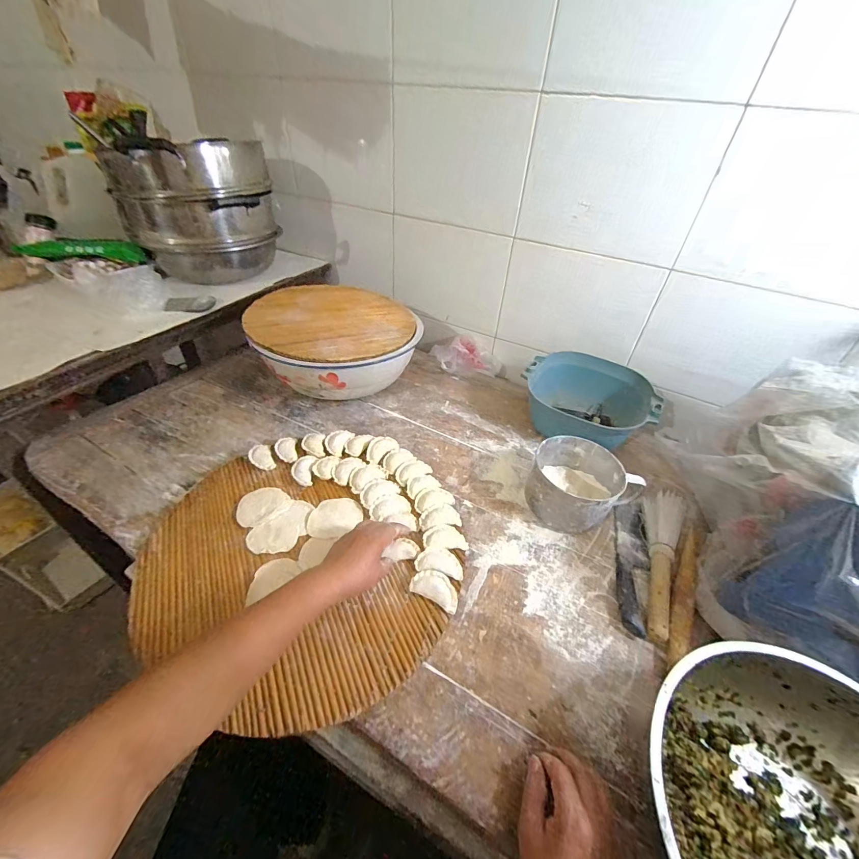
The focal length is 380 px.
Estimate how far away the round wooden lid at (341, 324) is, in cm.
82.9
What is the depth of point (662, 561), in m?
0.553
